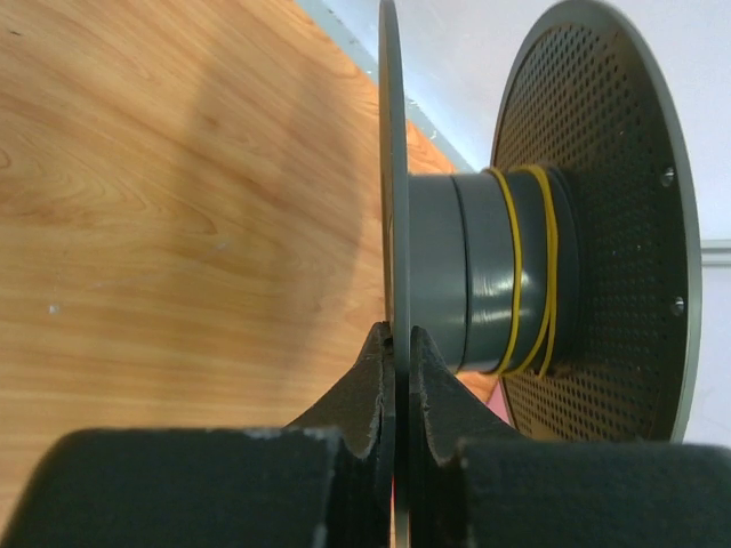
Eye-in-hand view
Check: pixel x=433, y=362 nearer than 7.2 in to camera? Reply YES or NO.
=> YES
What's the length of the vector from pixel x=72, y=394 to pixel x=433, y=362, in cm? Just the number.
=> 16.2
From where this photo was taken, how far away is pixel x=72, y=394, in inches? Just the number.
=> 8.0
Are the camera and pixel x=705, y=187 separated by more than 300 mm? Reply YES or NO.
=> YES
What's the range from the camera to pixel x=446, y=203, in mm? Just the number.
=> 170
